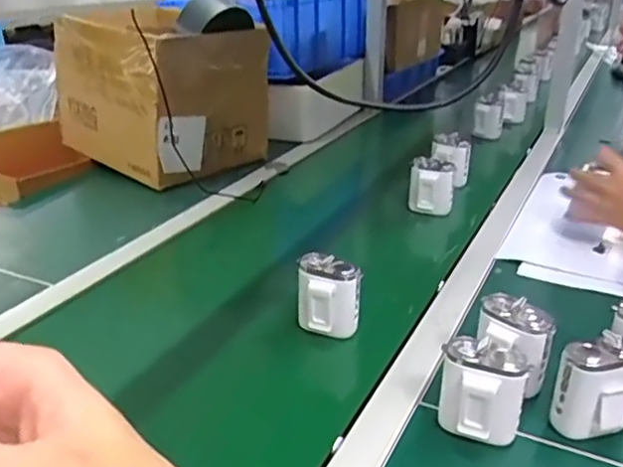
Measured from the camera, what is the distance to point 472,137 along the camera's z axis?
1.43 m

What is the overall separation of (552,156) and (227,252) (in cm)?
75.8

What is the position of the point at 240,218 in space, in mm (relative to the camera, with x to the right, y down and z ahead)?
(-130, -28, 1166)

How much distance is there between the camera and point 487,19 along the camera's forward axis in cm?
241.4

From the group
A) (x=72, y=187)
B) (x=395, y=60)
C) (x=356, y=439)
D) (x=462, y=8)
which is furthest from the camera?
(x=462, y=8)

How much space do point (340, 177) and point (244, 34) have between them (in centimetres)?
33.3

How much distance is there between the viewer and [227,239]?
1.17 m

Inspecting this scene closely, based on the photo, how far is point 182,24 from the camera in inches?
46.80

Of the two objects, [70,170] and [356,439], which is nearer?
[356,439]

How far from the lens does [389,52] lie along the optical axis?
1.69 meters

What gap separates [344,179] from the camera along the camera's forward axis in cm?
128.7

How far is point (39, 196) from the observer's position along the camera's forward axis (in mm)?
1094

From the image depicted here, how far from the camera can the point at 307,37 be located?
1.44 m

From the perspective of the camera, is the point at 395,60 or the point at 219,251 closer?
the point at 219,251

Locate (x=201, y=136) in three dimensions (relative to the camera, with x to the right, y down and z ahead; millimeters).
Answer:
(-197, -172, 1136)

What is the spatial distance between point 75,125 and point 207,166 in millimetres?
291

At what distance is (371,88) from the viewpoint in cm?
172.7

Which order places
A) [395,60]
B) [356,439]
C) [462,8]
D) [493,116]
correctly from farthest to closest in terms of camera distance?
1. [462,8]
2. [395,60]
3. [493,116]
4. [356,439]

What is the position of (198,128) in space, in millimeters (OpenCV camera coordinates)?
(-201, -184, 1124)

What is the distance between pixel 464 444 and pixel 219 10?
863mm

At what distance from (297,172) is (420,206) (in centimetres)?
30.2

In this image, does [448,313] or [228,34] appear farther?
[228,34]

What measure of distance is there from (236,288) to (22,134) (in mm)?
590
